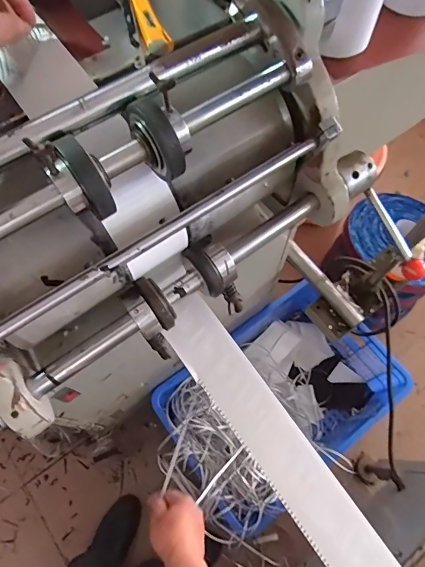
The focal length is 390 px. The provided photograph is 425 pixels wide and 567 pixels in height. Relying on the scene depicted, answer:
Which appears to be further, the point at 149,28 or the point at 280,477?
the point at 280,477

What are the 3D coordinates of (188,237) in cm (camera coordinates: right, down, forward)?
(-2.5, -5.0, 42.8)

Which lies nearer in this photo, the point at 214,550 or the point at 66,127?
the point at 66,127

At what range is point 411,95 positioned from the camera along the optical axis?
58.6 cm

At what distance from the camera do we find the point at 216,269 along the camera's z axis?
444 millimetres

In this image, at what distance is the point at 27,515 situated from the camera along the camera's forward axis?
1.108 meters

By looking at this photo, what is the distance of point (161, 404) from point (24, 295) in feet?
2.416

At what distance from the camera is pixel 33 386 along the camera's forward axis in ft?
1.300

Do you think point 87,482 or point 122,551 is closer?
point 122,551

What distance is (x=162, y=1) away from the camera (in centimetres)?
54.1

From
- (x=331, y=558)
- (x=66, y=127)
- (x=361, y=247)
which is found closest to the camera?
(x=66, y=127)

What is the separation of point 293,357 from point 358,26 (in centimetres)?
98.7

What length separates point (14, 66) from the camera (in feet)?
1.226

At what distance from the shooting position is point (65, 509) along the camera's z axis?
1.118 metres

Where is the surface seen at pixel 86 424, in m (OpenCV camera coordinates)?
(-0.281, 0.314, 0.885)

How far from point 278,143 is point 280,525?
1.079 m

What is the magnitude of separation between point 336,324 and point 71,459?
34.11 inches

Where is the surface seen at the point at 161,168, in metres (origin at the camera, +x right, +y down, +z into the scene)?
(-0.043, -0.098, 0.338)

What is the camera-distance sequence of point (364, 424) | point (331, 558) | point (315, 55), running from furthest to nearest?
point (364, 424), point (331, 558), point (315, 55)

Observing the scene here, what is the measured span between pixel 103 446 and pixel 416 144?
164.5cm

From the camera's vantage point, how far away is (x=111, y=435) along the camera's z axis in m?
1.177

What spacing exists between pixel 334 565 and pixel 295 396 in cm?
76.5

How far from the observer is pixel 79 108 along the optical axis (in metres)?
0.321
